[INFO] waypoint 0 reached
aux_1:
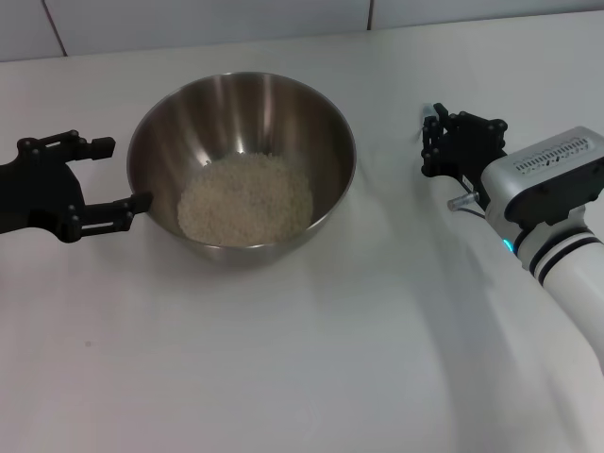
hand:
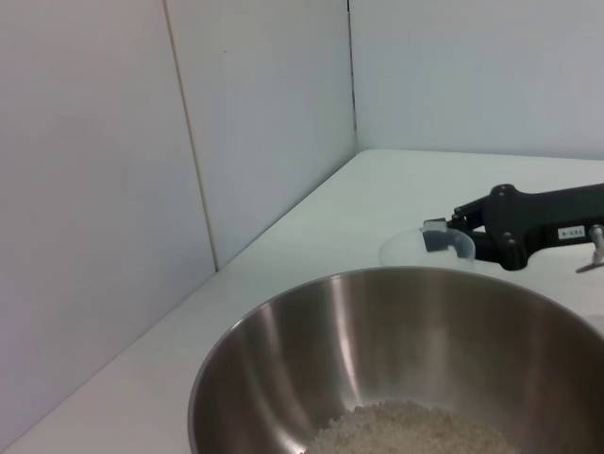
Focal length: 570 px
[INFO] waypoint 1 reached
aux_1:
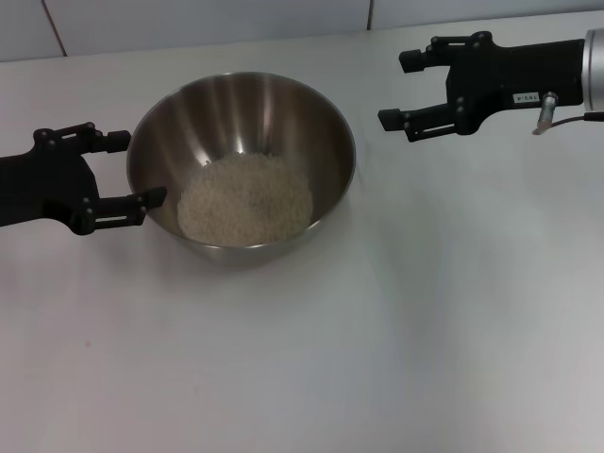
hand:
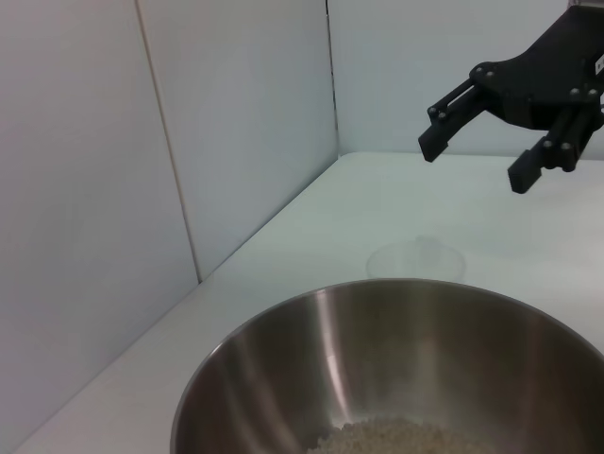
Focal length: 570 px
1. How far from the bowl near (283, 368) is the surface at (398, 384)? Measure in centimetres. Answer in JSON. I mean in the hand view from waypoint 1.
{"answer_cm": 8.0}
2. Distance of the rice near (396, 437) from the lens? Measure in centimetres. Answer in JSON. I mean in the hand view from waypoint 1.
{"answer_cm": 37.1}
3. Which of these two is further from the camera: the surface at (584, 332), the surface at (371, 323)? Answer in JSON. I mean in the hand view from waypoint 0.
{"answer": "surface at (371, 323)"}
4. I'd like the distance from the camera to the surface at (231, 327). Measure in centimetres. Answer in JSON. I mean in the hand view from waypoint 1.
{"answer_cm": 51.1}
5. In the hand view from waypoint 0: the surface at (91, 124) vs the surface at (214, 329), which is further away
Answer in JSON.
{"answer": "surface at (214, 329)"}
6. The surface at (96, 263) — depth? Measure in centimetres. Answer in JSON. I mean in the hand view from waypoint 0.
{"answer_cm": 45.1}
